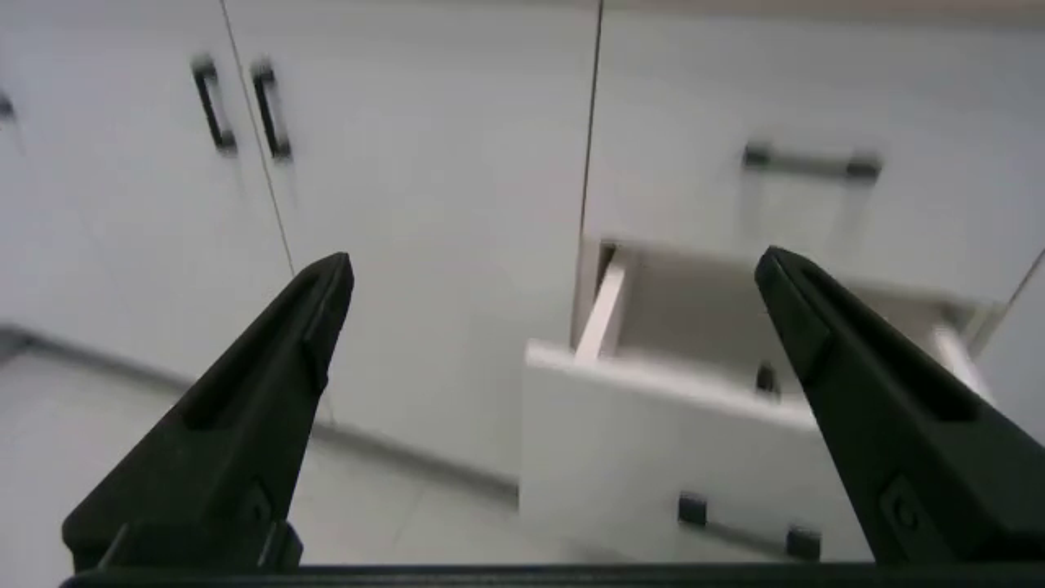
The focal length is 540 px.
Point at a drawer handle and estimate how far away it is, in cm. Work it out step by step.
Location: (858, 169)
Edge pixels: (743, 155), (881, 170)
Size in pixels = sqrt((881 - 743)^2 + (170 - 155)^2) = 139 px
True size: about 10.7 cm
Distance from the camera = focal length * true size / size in pixels = 540 * 10.7 / 139 = 41.6 cm
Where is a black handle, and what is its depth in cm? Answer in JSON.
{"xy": [204, 72], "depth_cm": 57.2}
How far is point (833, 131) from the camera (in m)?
0.43
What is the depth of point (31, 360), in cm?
106.0
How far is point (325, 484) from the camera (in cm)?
87.8
